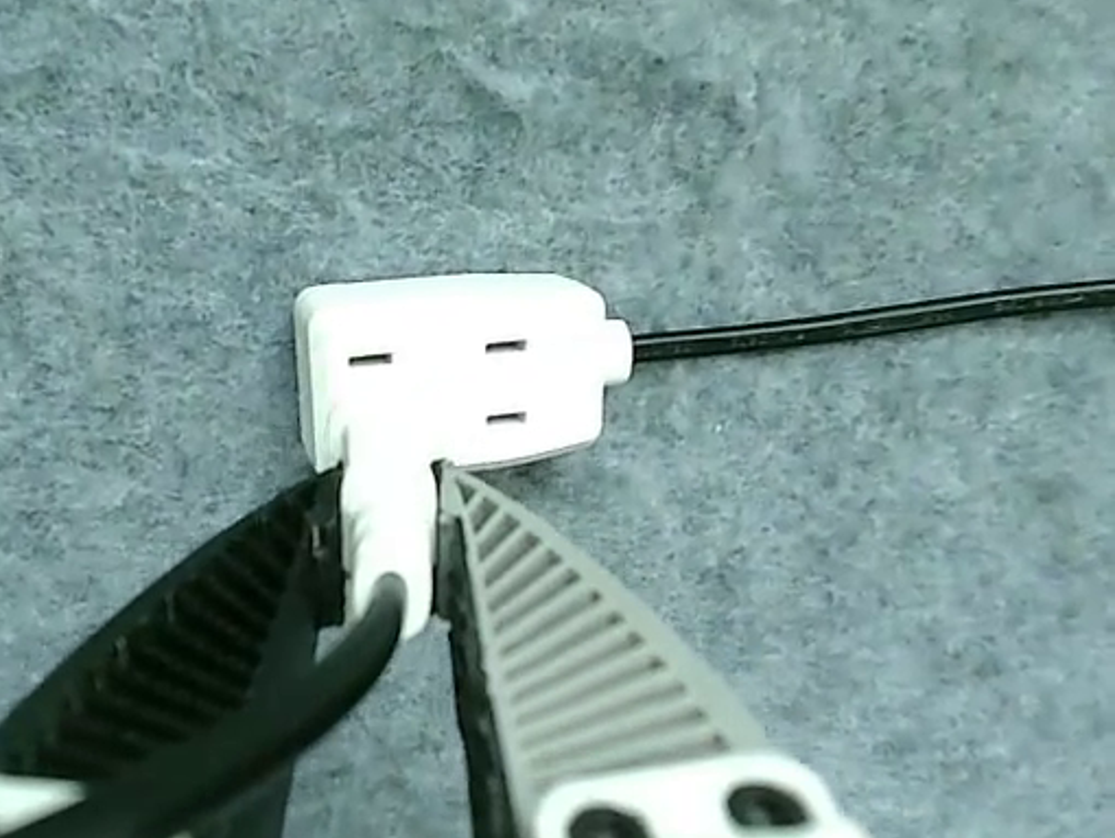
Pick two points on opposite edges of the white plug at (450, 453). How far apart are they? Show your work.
True size ≈ 4.6 cm
Endpoints: (314, 464), (591, 443)
Size in pixels = √((591 − 314)² + (464 − 443)²) = 278 px
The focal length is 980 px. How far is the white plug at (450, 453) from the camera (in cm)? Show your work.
Distance from the camera = focal length × true size / size in pixels = 980 × 4.6 / 278 = 16.2 cm
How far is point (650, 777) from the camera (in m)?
0.08
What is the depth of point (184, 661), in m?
0.10
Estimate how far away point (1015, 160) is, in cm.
18.3
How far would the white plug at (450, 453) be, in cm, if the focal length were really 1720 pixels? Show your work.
Distance from the camera = focal length × true size / size in pixels = 1720 × 4.6 / 278 = 28.5 cm
